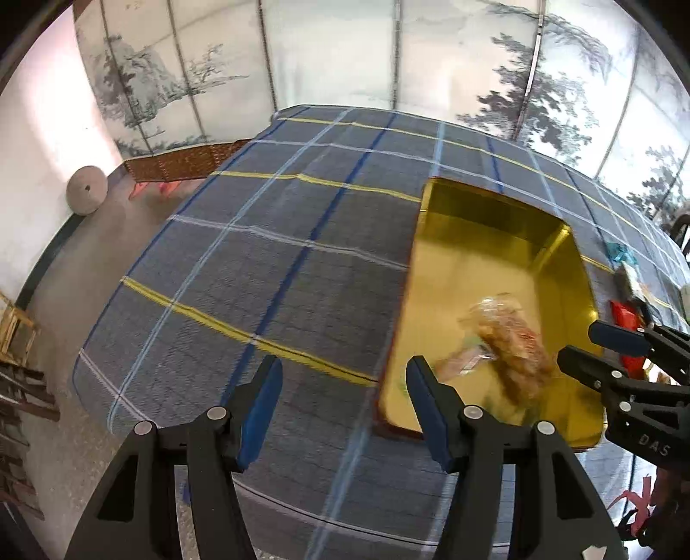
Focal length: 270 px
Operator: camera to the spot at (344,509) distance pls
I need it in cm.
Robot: 13.2 cm
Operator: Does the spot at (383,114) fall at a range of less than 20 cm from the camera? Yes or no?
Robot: no
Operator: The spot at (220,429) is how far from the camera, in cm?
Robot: 6.6 cm
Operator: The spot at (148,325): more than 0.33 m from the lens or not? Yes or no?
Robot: no
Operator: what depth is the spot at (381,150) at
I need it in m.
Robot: 0.369 m
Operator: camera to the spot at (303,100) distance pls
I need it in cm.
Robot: 87.3 cm
